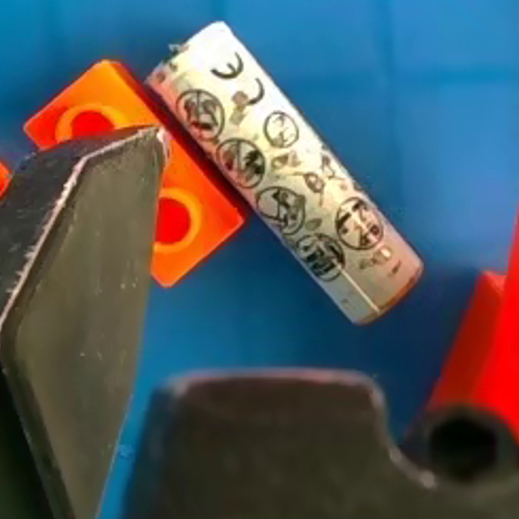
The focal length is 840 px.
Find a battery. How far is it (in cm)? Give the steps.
Position in the image: (225, 98)
Opposite edges: (181, 46), (395, 301)
Size in the image = sqrt((395 - 181)**2 + (301 - 46)**2) = 333 px
Real size ~ 5.0 cm
Distance from the camera = focal length * real size / size in the image = 840 * 5.0 / 333 = 12.6 cm
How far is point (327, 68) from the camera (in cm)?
13.0
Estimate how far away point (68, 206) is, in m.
0.077
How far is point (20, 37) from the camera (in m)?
0.127
